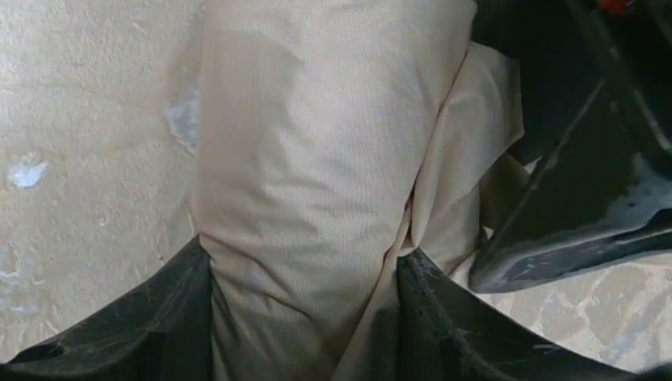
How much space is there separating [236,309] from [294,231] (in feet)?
0.067

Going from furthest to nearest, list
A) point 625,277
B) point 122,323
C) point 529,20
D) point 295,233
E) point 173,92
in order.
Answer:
1. point 625,277
2. point 173,92
3. point 529,20
4. point 295,233
5. point 122,323

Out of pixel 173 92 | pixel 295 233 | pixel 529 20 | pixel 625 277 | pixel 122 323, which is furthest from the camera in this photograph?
pixel 625 277

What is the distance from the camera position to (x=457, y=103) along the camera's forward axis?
0.120 metres

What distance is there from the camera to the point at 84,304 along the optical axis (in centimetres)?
15.9

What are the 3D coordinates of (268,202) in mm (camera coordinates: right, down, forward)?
(-13, 2, 107)

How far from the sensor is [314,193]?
0.107m

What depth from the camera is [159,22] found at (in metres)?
0.146

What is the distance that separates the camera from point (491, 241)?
0.444 feet

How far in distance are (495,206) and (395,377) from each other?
0.046 m

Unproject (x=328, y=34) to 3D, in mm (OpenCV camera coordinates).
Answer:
(-1, -28, 103)

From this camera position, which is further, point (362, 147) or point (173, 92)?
point (173, 92)

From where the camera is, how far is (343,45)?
105 mm

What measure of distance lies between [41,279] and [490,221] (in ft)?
0.397

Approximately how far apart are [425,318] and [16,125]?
11.4 cm

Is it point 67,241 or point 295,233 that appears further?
point 67,241

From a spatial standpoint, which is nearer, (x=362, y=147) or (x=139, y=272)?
(x=362, y=147)

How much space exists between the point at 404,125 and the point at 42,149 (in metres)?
0.097

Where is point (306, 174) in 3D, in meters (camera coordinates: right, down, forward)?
(-0.006, -0.003, 0.106)

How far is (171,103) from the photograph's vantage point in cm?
15.1

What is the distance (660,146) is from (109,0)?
5.00 inches

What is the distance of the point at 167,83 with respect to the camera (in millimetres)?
150

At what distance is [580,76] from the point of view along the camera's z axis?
140 mm
